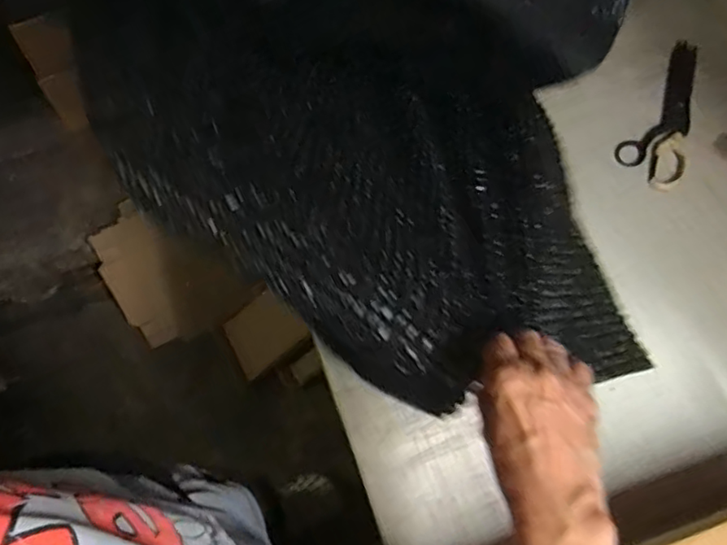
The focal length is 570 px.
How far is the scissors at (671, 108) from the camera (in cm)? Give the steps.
Edges: (697, 46), (626, 167)
True span across the view: about 16.6 cm
Apparent span = sqrt((697 - 626)^2 + (167 - 46)^2) = 140 px
Depth = focal length * true span / apparent span = 570 * 16.6 / 140 = 67.6 cm
